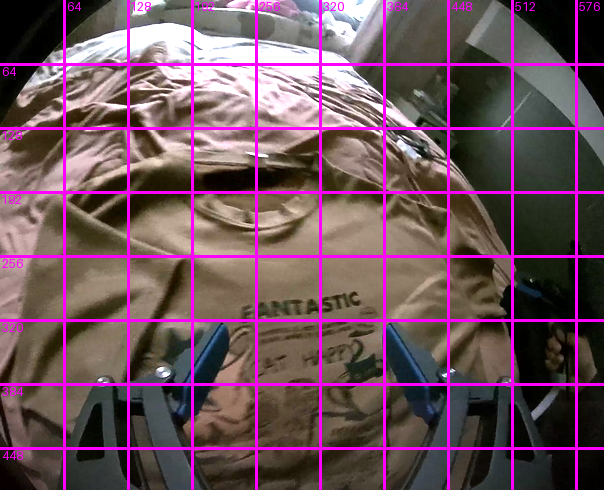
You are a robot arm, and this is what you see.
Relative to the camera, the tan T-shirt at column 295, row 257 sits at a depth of 22.6 centimeters.
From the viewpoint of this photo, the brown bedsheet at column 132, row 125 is 21.2 centimeters away.
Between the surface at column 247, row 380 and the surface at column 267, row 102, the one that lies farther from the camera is the surface at column 267, row 102.
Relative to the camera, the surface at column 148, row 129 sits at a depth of 21.4 centimeters.
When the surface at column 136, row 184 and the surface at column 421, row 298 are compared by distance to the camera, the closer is the surface at column 136, row 184.
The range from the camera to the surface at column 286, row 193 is 26.8 centimeters.
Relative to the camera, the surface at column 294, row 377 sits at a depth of 16.4 centimeters.
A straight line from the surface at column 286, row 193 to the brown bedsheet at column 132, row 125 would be 24.3 centimeters long.
